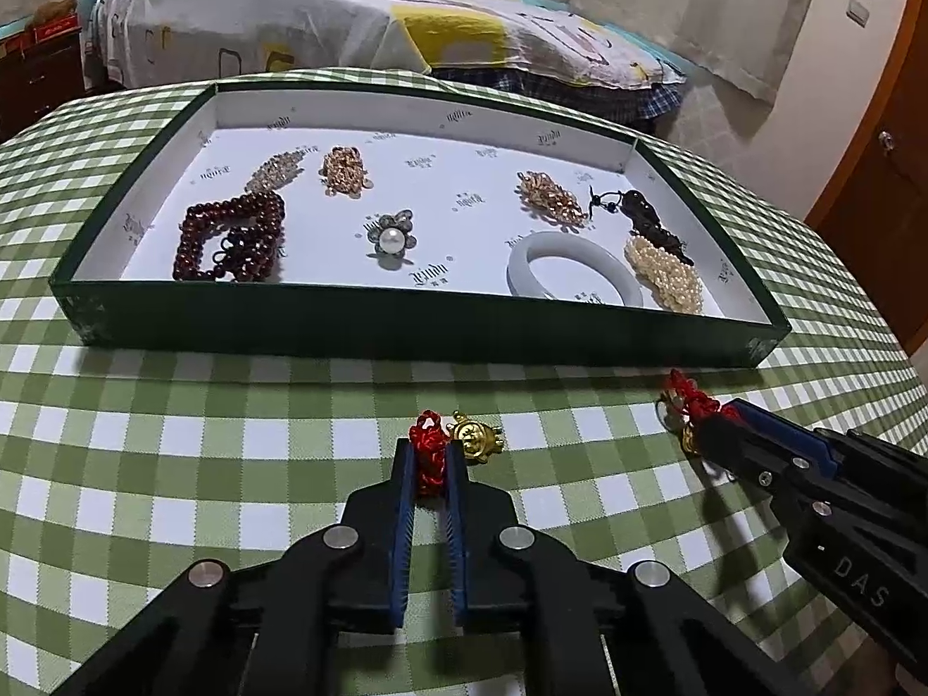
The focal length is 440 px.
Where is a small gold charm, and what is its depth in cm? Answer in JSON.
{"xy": [477, 439], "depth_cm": 13.5}
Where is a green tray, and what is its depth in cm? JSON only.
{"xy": [417, 330], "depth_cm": 14.3}
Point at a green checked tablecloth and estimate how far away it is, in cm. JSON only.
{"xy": [79, 456], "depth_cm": 10.6}
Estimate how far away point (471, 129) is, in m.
0.288
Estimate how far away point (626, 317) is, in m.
0.146
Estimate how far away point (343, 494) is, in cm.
12.2
